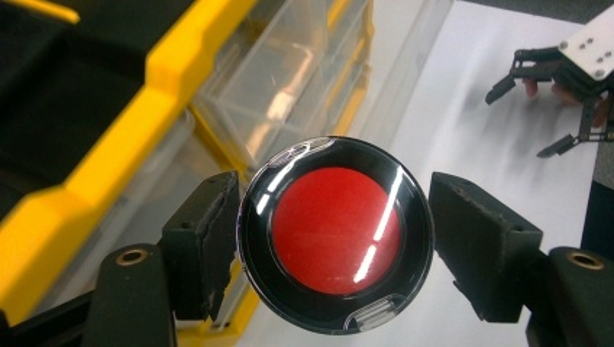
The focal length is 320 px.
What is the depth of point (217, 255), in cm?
7.6
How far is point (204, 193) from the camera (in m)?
0.083
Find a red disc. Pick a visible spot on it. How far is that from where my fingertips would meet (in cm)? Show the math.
Where the fingertips would meet: at (333, 194), depth ≈ 11.4 cm
Red disc: at (335, 232), depth ≈ 8.4 cm
Forward = object depth − fingertip depth = 8.4 − 11.4 = -3.0 cm
Right of the fingertips ≈ -0.2 cm
Down from the fingertips ≈ 0.8 cm
Total distance = √(forward² + right² + down²) = √((-3.0)² + (-0.2)² + 0.8²) = 3.1 cm
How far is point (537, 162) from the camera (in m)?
0.422
